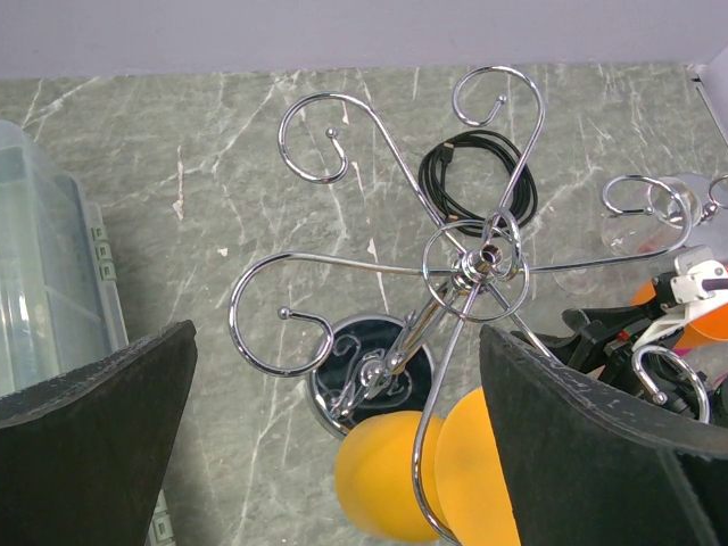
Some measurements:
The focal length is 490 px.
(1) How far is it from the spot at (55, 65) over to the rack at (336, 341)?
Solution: 19.7 in
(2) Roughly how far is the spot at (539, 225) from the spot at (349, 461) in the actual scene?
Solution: 18.2 in
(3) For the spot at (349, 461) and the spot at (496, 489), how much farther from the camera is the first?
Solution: 4.6 in
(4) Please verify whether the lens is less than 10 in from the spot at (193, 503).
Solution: no
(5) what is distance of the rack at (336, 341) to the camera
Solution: 21.3 in
